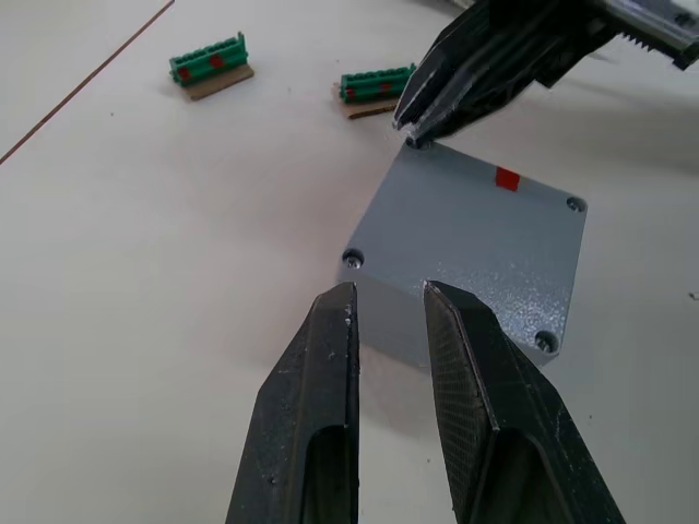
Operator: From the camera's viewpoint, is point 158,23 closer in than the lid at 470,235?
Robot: No
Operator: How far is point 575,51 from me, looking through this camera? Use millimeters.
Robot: 167 millimeters
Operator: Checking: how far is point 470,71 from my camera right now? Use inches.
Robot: 6.0 inches
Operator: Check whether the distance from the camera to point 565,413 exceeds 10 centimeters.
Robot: No
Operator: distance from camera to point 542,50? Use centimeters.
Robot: 15.6 centimeters
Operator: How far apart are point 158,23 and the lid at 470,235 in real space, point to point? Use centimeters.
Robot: 26.7 centimeters
